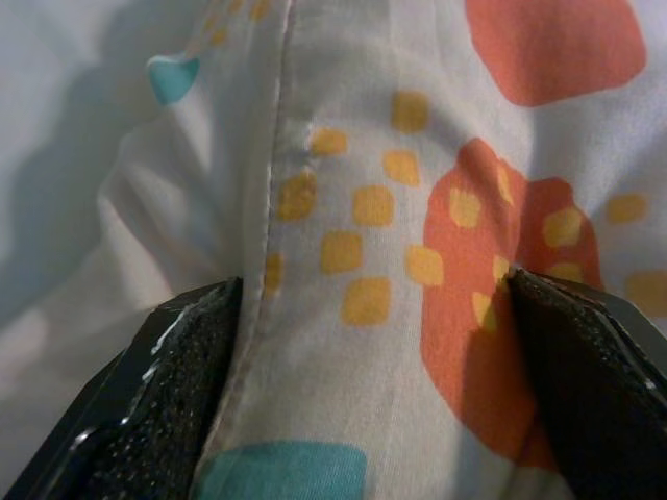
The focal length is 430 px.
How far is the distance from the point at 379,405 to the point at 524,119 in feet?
0.258

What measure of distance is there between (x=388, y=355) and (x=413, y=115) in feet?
0.168

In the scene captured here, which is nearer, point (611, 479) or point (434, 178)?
point (611, 479)

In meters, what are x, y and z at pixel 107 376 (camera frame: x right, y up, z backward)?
(-0.035, -0.019, -0.065)

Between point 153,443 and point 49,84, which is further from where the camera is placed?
point 49,84

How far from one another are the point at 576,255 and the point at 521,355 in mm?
28

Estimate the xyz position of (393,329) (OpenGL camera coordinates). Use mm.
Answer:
(10, -15, -79)

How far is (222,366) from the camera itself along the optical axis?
0.088 m

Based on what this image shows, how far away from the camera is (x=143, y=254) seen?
113 mm

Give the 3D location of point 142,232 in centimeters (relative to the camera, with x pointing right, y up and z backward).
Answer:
(-5.1, 0.4, -11.4)

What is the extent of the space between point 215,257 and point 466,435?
0.218ft

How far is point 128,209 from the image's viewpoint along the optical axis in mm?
117

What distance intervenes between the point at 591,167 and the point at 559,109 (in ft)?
0.055

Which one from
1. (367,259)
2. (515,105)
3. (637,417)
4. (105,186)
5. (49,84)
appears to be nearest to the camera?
(637,417)

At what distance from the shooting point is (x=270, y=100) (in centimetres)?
9.7

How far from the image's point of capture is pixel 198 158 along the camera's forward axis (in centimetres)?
10.8

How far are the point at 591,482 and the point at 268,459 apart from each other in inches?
2.24

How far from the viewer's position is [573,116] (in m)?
0.108

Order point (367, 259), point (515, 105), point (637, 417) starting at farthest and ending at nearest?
point (515, 105) > point (367, 259) > point (637, 417)

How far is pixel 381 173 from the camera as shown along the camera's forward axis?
8.8 cm

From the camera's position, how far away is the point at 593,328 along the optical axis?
2.91 inches

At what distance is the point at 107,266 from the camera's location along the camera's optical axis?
0.378 feet
